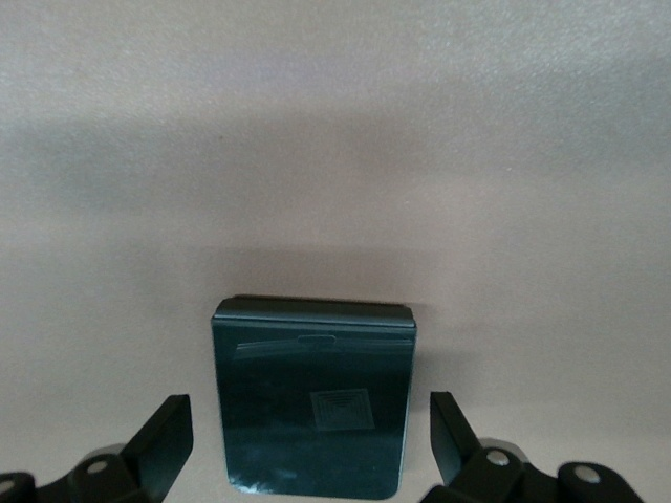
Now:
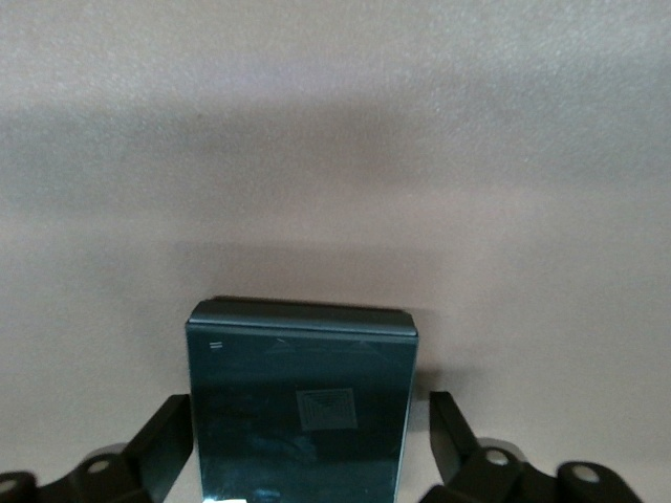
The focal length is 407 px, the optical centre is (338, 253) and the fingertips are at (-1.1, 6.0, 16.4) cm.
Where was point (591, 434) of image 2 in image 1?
[580, 416]
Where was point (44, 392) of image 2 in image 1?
[86, 382]
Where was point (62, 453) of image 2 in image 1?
[101, 437]
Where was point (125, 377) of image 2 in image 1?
[156, 369]
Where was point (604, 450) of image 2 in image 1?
[593, 431]
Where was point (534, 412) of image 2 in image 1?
[526, 396]
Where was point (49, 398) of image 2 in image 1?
[91, 388]
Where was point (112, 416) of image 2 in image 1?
[145, 404]
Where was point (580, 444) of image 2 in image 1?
[570, 427]
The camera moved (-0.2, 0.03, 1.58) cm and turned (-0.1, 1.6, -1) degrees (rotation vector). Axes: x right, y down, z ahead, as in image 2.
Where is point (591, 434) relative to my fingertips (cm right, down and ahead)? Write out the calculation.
Same point in image 1: (580, 416)
Lens distortion: small
With the camera's turn undone = (580, 416) rotated by (0.1, -1.6, 1) degrees = (562, 417)
Parallax in x = 562 − 591 = -29 px
Pixels from centre = 562 − 338 = 224 px
Depth = (focal length × move right − pixels from centre × move ahead) / parallax = (407 × (-0.2) − 224 × 1.58) / (-29) = (-81.4 − 353.92) / (-29) = -435.32 / (-29) = 15.0 cm
Right of the camera ≈ 9.5 cm
Down from the camera ≈ 6.8 cm
Offset = (right, down, depth) − fingertips = (9.5, 6.8, 15.0) − (-1.1, 6.0, 16.4) = (10.6, 0.8, -1.4) cm
Between the fingers? no
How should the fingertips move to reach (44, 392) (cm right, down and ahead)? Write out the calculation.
Same point in image 1: (86, 382)
Lens distortion: small
With the camera's turn undone = (86, 382) rotated by (0.1, -1.6, 1) degrees = (68, 379)
Parallax in x = 68 − 44 = 24 px
Pixels from centre = 68 − 338 = -270 px
Depth = (focal length × move right − pixels from centre × move ahead) / parallax = (407 × (-0.2) − (-270) × 1.58) / 24 = (-81.4 − (-426.6)) / 24 = 345.2 / 24 = 14.4 cm
Right of the camera = (x − centre x) × depth / focal length = (44 − 338) × 14.4 / 407 = -10.4 cm
Down from the camera = (y − centre y) × depth / focal length = (392 − 253) × 14.4 / 407 = 4.9 cm
Offset = (right, down, depth) − fingertips = (-10.4, 4.9, 14.4) − (-1.1, 6.0, 16.4) = (-9.3, -1.1, -2.0) cm
Between the fingers? no
